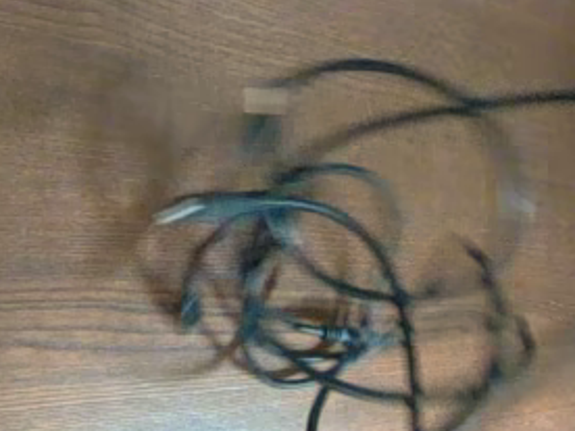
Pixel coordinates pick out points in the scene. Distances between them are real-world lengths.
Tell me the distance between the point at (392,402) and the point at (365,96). 22.1 centimetres.
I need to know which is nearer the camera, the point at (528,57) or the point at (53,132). The point at (53,132).
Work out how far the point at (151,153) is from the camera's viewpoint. 37.6 centimetres.
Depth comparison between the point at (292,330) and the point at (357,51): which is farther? The point at (357,51).
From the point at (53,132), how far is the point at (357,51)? 25.3 centimetres.
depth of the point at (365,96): 51.2 centimetres.
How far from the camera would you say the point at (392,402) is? 50.5 centimetres.
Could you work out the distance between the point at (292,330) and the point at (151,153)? 14.9 centimetres.
